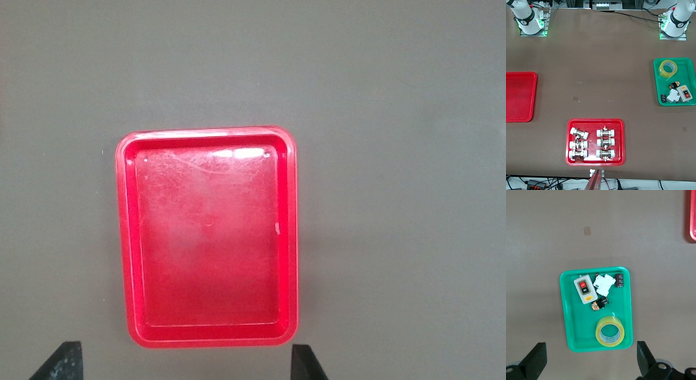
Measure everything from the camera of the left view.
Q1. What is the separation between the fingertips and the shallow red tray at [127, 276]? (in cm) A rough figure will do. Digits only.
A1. 41

